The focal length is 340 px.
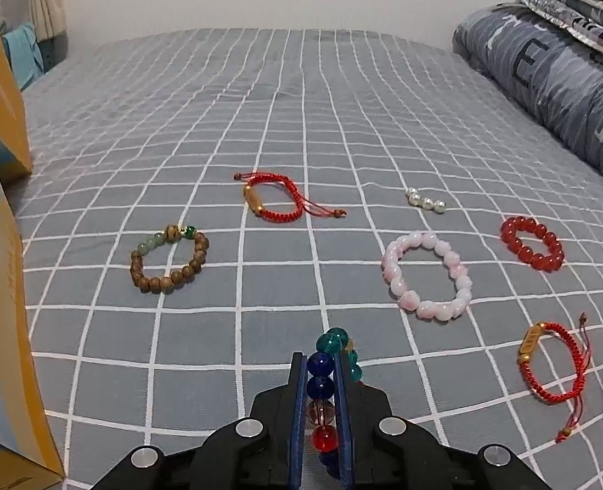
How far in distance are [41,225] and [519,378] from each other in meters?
0.401

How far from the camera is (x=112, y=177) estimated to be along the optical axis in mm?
312

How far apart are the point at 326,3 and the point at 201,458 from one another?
1.221m

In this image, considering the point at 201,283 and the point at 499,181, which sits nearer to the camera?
the point at 201,283

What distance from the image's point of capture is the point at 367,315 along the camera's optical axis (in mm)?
196

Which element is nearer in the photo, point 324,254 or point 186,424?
point 186,424

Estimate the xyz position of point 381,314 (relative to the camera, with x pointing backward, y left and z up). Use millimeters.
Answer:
(-198, -49, -42)

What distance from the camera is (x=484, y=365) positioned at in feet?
0.563

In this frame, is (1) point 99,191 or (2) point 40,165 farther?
(2) point 40,165

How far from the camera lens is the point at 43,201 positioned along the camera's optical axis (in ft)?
0.921

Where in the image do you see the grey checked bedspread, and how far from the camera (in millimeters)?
(266, 116), 470 millimeters

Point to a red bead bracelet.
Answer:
[533,242]

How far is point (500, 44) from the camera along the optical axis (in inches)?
29.27

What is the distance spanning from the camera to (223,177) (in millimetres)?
316

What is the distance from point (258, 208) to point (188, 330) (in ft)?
0.382

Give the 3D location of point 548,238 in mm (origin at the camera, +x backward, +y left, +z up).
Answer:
(-276, -248, 14)

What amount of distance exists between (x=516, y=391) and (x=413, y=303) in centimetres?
8.6

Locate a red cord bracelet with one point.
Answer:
[275,196]

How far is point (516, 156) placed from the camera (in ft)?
1.518

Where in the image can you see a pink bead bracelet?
(426,275)

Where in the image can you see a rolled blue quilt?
(590, 94)

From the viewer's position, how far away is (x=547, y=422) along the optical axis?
139mm

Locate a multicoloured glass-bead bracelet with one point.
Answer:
(325,390)
